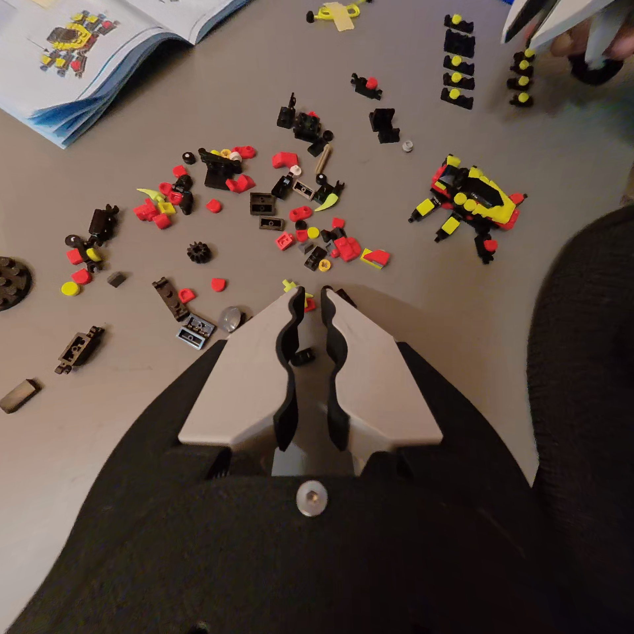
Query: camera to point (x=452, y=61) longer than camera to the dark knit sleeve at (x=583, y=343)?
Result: yes
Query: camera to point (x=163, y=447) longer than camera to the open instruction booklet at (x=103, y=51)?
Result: no
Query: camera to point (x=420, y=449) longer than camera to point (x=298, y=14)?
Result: no
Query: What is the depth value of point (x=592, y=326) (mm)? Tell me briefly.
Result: Point (x=592, y=326) sits about 164 millimetres away.
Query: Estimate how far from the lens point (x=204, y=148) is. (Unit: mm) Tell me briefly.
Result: Its depth is about 179 millimetres.
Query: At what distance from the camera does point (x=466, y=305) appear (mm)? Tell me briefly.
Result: It's roughly 185 millimetres from the lens.
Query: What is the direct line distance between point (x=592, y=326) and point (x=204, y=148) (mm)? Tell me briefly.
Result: Estimated: 274 millimetres.
